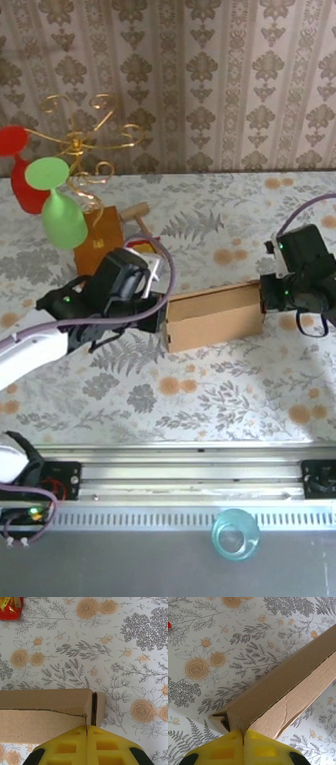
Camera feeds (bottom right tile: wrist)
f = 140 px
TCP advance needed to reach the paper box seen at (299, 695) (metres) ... 0.042
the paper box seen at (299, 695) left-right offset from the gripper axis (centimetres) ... right 5.0
